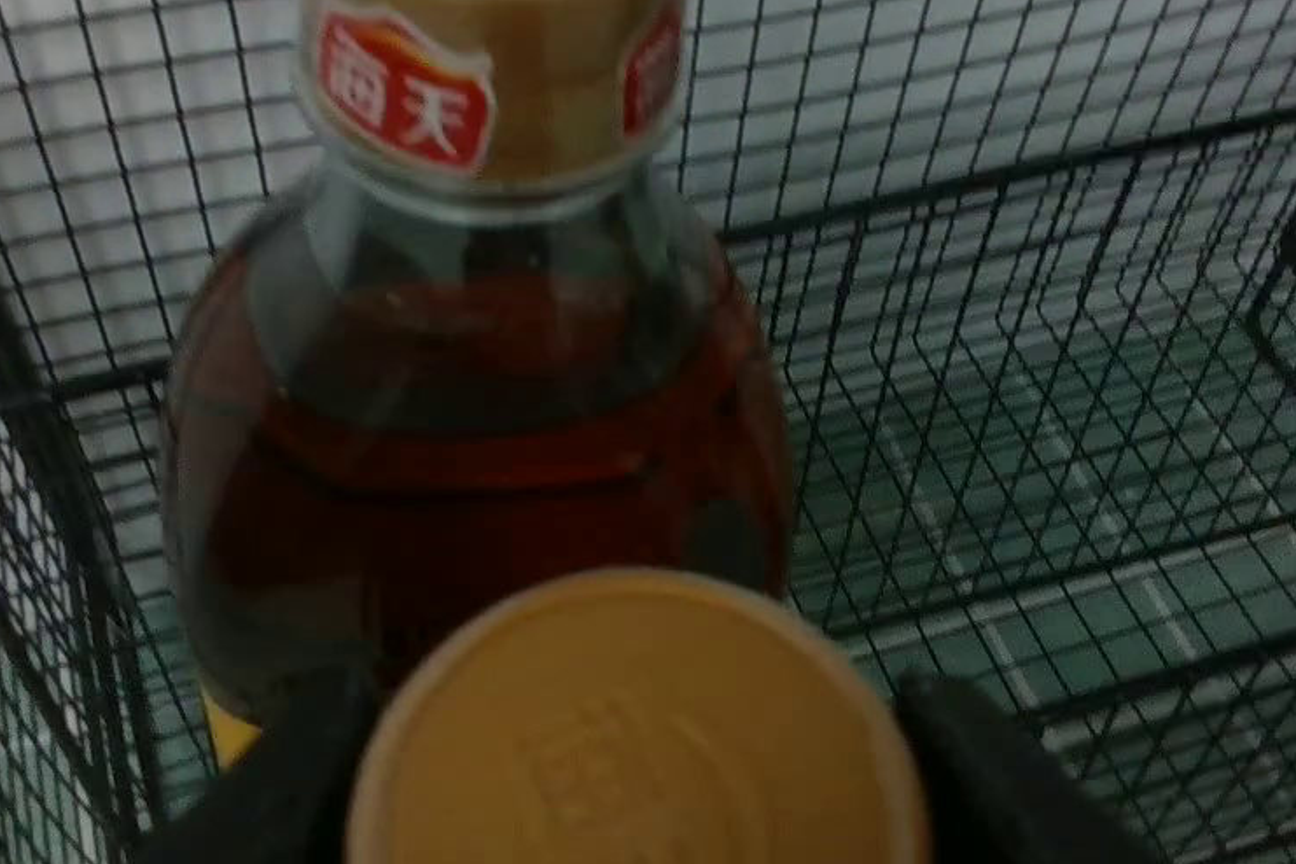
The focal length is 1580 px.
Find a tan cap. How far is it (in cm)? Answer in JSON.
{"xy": [639, 831], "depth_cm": 8.7}
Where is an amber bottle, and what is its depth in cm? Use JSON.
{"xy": [476, 406], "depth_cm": 16.4}
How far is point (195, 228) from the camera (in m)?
0.329
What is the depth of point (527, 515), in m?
0.170
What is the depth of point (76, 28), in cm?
28.2
